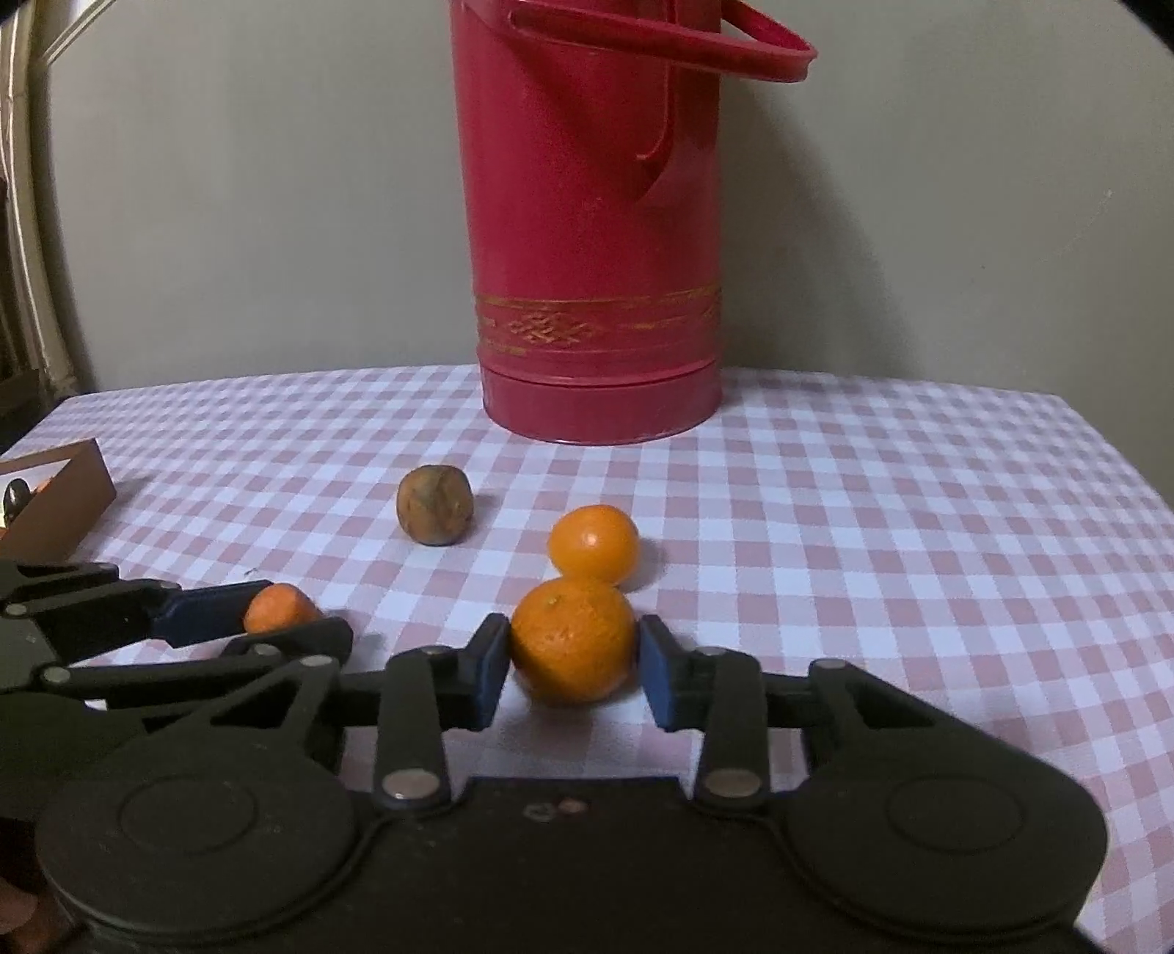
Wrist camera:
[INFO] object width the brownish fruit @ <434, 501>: 3.3 cm
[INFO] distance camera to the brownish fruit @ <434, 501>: 22.0 cm
